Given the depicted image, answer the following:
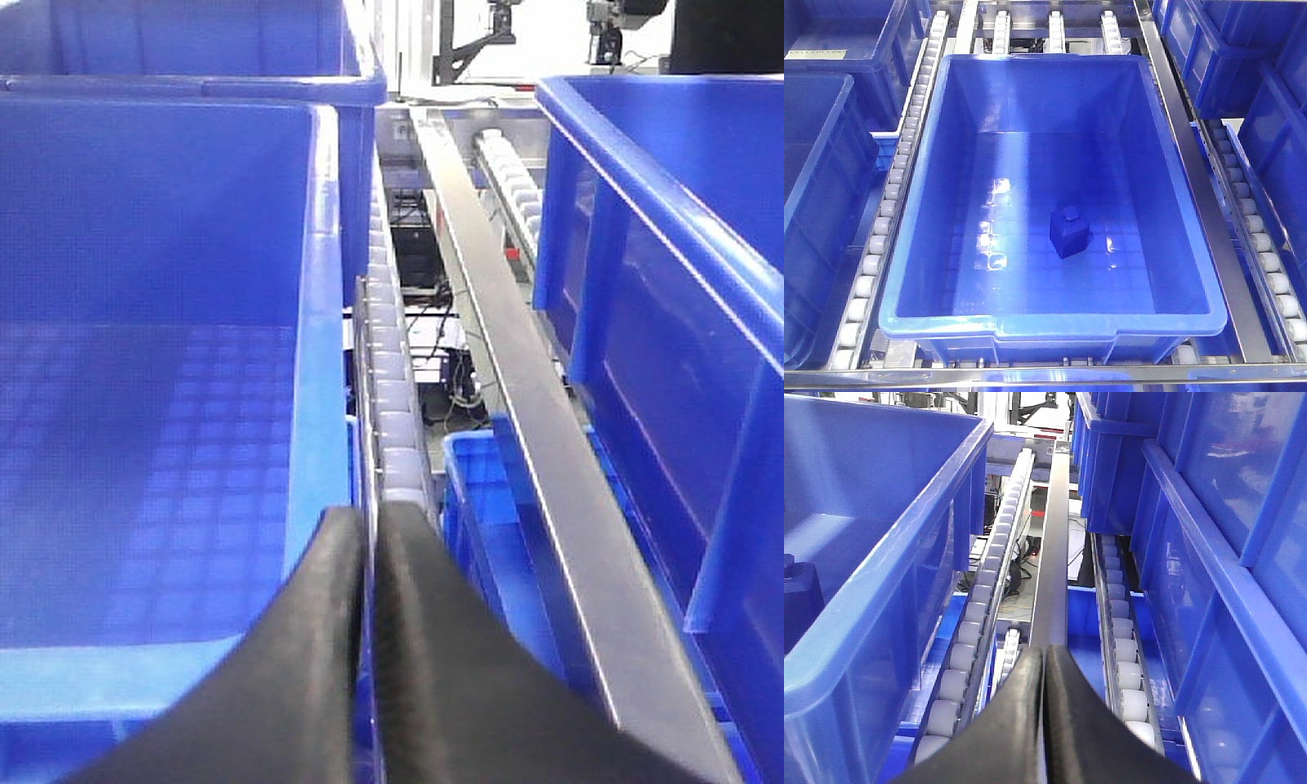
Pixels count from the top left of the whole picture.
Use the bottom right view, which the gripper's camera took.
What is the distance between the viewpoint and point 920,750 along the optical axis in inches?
13.25

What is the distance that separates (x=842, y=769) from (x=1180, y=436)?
428mm

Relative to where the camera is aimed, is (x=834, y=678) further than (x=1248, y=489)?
No

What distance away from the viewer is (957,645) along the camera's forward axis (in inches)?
16.58

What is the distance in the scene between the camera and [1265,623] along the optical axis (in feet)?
0.708

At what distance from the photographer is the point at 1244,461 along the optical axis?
29.0 centimetres

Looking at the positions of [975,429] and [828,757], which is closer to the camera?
[828,757]

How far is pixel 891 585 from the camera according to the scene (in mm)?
226

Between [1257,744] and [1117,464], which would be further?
[1117,464]

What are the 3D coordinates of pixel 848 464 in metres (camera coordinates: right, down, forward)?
(-0.274, -0.154, 0.567)

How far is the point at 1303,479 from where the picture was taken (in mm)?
218

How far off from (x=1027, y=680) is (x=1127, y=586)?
47.8 cm

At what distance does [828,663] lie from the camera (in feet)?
0.551

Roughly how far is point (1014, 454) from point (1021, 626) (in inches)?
18.92

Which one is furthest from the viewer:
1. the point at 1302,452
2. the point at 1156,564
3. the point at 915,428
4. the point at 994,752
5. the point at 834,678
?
the point at 915,428

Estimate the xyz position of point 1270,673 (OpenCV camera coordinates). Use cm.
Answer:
(10.8, 4.8, 19.6)

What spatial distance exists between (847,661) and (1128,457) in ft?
1.575

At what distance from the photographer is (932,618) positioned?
38.7 centimetres

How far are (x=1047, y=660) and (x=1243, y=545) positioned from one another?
0.733ft

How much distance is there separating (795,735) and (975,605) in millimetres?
316

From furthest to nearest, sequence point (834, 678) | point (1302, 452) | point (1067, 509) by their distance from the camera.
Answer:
point (1067, 509)
point (1302, 452)
point (834, 678)

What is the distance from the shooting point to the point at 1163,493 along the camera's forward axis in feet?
1.452

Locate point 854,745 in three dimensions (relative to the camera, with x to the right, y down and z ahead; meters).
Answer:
(-0.104, 0.093, 0.221)
